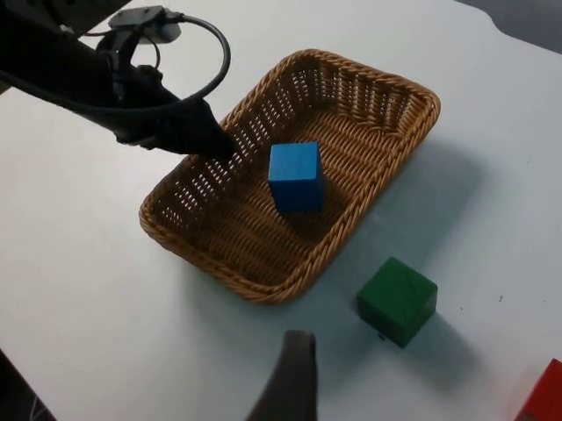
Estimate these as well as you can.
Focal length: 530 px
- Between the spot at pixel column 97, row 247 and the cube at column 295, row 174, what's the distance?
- Roughly 24.4 centimetres.
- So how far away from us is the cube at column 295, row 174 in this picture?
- 53.0 centimetres from the camera.
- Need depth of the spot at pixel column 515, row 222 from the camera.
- Somewhere near 53.5 centimetres.
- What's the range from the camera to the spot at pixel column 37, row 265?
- That's 60.2 centimetres.
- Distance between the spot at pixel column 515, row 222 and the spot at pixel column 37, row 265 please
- I get 51.0 centimetres.
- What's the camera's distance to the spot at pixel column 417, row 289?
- About 45.5 centimetres.
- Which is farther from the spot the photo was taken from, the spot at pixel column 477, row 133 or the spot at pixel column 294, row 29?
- The spot at pixel column 294, row 29 is more distant.
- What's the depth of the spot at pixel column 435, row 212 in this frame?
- Roughly 55.7 centimetres from the viewpoint.
